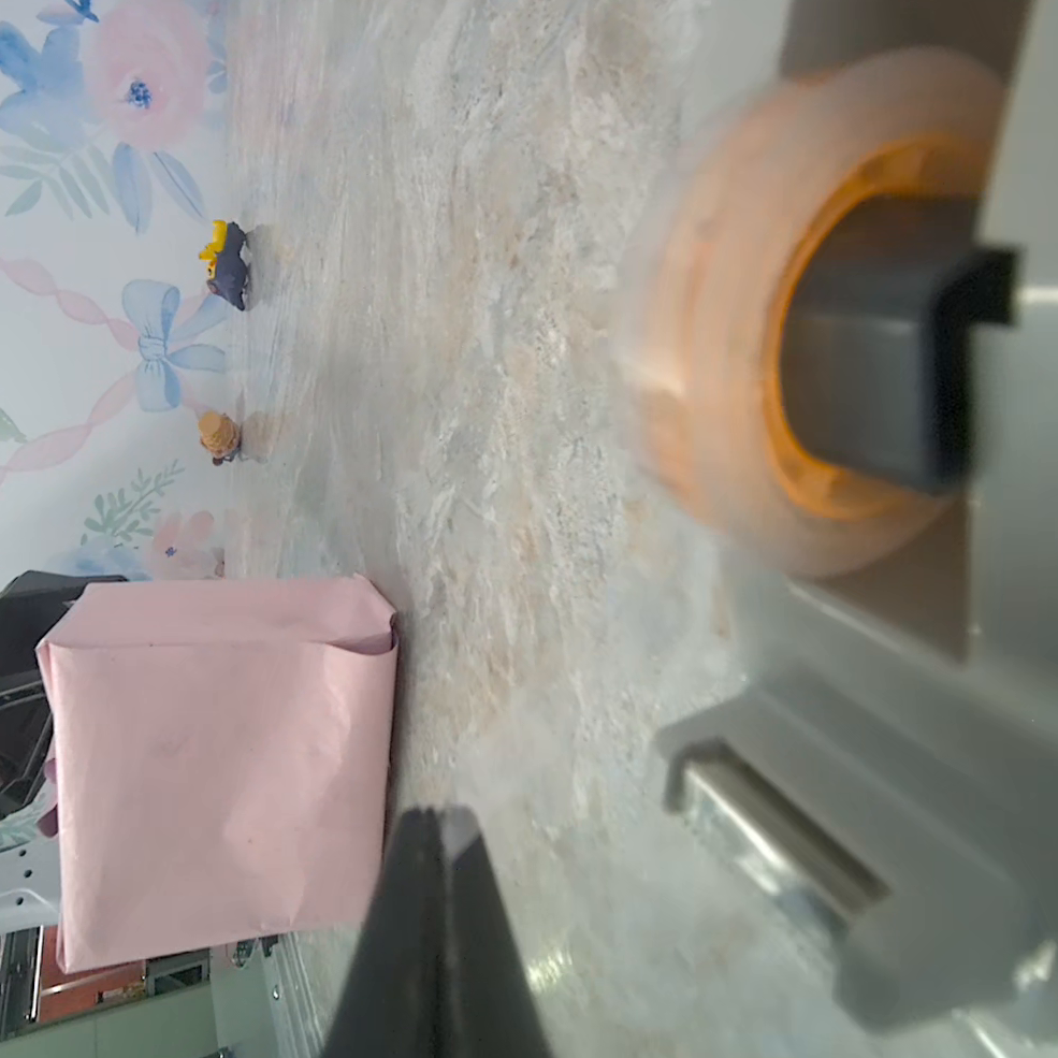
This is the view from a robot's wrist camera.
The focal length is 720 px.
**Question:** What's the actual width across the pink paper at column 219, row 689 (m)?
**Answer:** About 0.130m.

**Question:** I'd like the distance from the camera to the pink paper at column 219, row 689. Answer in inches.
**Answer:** Close to 11.4in.

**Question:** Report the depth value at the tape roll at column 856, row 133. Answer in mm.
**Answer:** About 61mm.

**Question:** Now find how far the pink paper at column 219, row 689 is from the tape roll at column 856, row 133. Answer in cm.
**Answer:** Best guess: 28.5cm.

